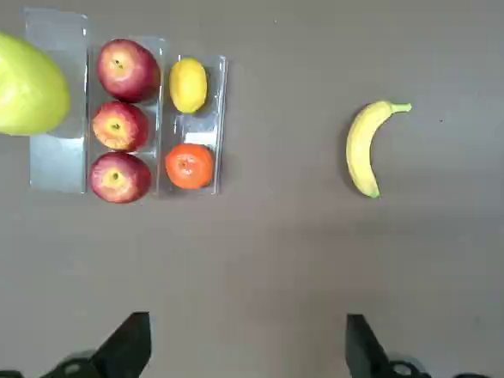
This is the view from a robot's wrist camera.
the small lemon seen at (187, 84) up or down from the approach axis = up
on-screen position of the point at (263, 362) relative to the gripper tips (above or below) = below
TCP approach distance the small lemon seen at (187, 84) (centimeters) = 38.1
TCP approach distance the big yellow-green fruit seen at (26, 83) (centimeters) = 23.1
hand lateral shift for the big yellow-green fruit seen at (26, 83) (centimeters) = 26.5 left
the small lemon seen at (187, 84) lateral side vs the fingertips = left
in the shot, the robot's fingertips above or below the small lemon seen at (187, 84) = below
